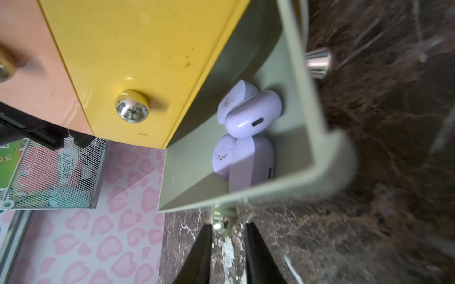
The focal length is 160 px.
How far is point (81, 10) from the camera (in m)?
0.069
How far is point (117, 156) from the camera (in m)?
0.631
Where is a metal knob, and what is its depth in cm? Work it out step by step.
Location: (131, 103)
Edge pixels: (127, 121), (137, 91)
Span in pixels = √((137 - 127)² + (121 - 91)²) = 32 px
Physical span ≈ 2.2 cm
Distance = focal length · physical span / span in pixels = 160 · 2.2 / 32 = 11.0 cm
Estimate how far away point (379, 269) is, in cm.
8.9
